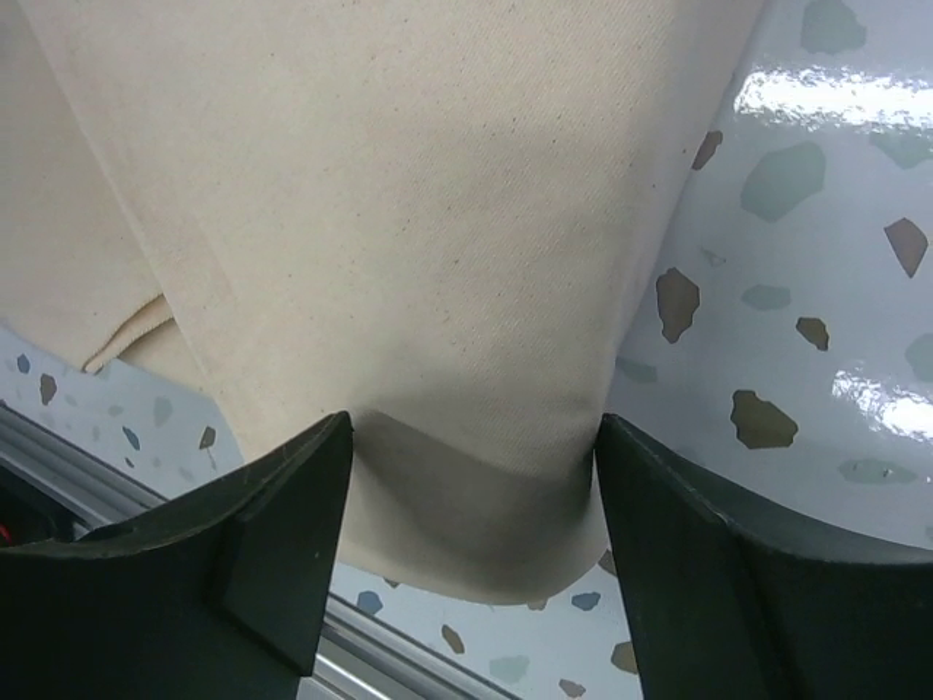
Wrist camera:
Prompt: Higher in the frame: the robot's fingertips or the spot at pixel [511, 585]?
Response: The robot's fingertips.

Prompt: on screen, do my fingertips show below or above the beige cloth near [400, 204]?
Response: Below.

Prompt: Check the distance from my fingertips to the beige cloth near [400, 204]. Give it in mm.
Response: 59mm.

